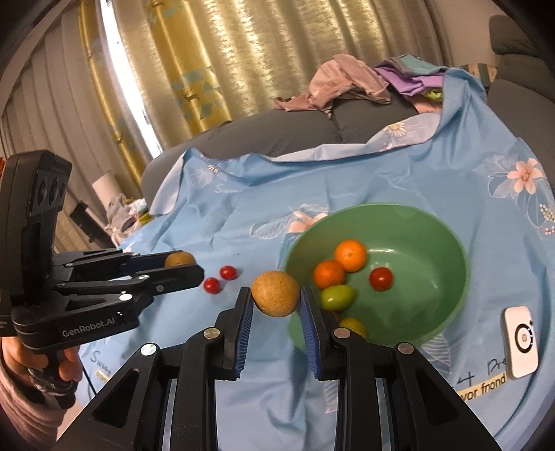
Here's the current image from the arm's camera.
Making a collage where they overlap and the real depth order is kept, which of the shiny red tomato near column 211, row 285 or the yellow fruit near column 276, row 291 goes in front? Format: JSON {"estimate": "the yellow fruit"}
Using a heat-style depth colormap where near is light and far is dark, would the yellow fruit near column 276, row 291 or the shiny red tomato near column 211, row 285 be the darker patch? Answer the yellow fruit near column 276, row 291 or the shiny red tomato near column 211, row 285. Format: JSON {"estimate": "the shiny red tomato"}
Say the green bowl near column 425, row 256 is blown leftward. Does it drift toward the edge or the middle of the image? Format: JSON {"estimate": "the middle"}
